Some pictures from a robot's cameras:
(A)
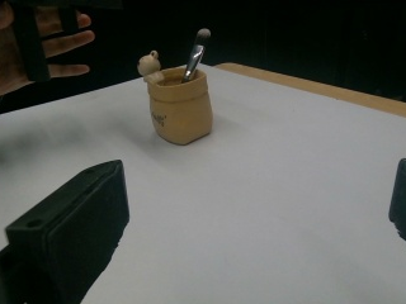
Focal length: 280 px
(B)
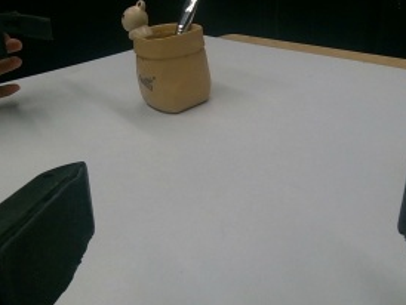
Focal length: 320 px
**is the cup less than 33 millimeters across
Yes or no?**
No

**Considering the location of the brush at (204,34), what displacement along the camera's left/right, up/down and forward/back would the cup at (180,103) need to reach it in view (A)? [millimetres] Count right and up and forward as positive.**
+25, +91, +26

